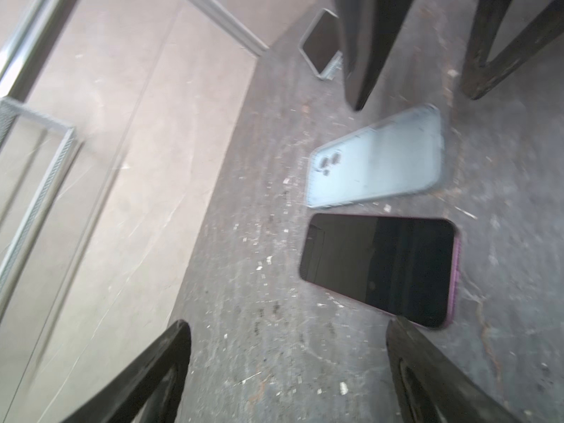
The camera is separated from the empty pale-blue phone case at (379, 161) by 9.1 in.
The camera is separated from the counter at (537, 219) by 5.2 in.
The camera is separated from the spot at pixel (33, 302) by 19.2 in.
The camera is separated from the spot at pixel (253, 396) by 11.0 in.
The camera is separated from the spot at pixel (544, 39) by 3.7 in.
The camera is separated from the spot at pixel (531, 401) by 4.6 in.
